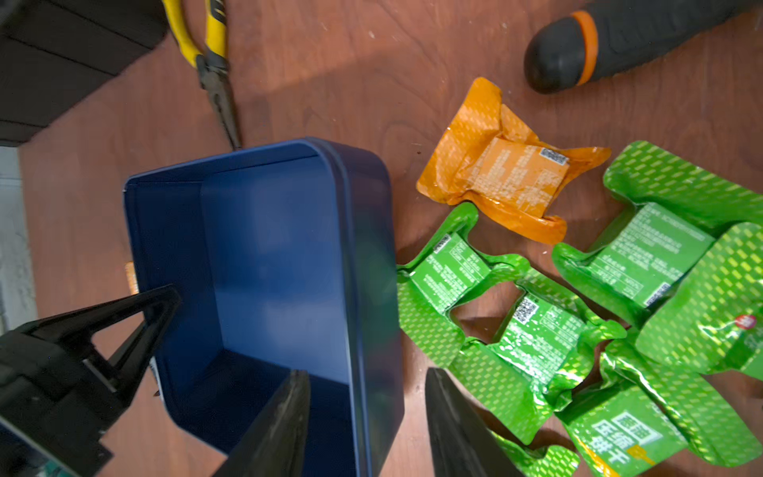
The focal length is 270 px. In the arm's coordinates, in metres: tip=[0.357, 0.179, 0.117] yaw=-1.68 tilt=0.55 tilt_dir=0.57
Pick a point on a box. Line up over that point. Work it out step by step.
Box: at (268, 255)
Where the gripper would land: (421, 313)
Gap right in the picture ~ -0.133 m
Gap up in the picture ~ 0.029 m
Picture right, in the arm's axes = (cos(yaw), sin(yaw)) = (cos(-1.68), sin(-1.68)) = (-0.109, -0.994)
Picture up, in the arm's axes = (-sin(yaw), cos(yaw)) = (0.994, -0.109)
Move = gap right * picture right + gap up * picture up = -0.133 * (-0.109, -0.994) + 0.029 * (0.994, -0.109) = (0.043, 0.129) m
Goal = tip + move = (0.357, 0.179) + (0.043, 0.129) = (0.400, 0.308) m
Distance to move = sqrt(0.043**2 + 0.129**2) = 0.136 m
Lined up before the move (within 0.02 m)? 0.136 >= 0.02, so no
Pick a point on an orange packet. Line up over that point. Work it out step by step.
Orange packet: at (508, 173)
Where the gripper would land: (421, 313)
Gap right in the picture ~ 0.049 m
Gap up in the picture ~ 0.082 m
Picture right, in the arm's axes = (cos(yaw), sin(yaw)) = (cos(-1.68), sin(-1.68)) = (-0.109, -0.994)
Picture up, in the arm's axes = (-sin(yaw), cos(yaw)) = (0.994, -0.109)
Move = gap right * picture right + gap up * picture up = 0.049 * (-0.109, -0.994) + 0.082 * (0.994, -0.109) = (0.076, -0.058) m
Goal = tip + move = (0.357, 0.179) + (0.076, -0.058) = (0.433, 0.121) m
Distance to move = sqrt(0.076**2 + (-0.058)**2) = 0.096 m
Lined up before the move (within 0.02 m)? 0.096 >= 0.02, so no
